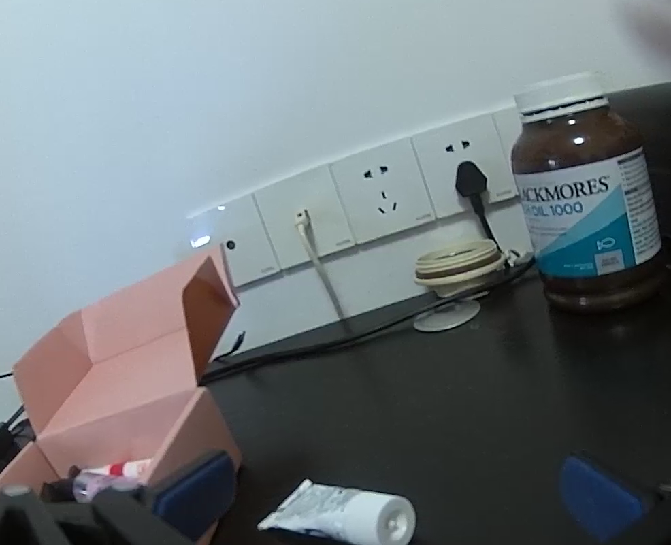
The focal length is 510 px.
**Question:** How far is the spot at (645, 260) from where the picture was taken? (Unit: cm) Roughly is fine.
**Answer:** Approximately 30 centimeters.

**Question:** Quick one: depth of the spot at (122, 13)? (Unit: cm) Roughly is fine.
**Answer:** That's 50 centimeters.

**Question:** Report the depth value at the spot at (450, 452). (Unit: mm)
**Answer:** Its depth is about 242 millimeters.

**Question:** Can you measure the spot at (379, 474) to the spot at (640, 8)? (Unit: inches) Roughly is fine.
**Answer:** About 21 inches.

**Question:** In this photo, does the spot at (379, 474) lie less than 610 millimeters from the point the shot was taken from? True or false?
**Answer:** true

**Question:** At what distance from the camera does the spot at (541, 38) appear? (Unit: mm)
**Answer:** About 450 millimeters from the camera.

